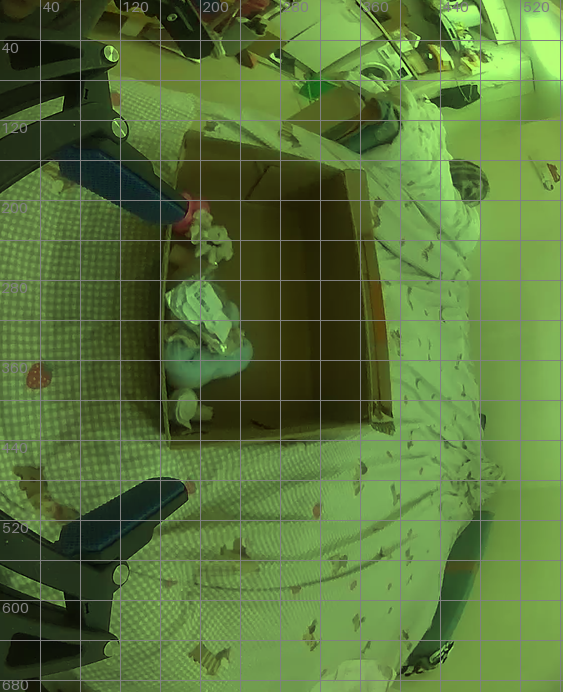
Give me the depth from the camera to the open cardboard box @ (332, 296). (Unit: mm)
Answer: Roughly 335 mm from the viewpoint.
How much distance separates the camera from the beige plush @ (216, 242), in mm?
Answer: 305 mm, roughly.
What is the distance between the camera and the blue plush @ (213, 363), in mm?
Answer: Approximately 268 mm.
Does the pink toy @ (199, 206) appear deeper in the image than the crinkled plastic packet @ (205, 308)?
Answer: Yes
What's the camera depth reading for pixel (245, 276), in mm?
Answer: 349 mm from the camera.
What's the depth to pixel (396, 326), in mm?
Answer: 700 mm from the camera.
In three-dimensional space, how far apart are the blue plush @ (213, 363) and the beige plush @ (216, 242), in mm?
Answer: roughly 131 mm
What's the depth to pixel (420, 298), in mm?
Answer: Roughly 881 mm from the viewpoint.
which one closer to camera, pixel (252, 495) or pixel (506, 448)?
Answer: Pixel (252, 495), by the look of it.
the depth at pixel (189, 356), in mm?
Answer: Depth: 259 mm.
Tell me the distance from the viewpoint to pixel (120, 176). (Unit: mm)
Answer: 69 mm.
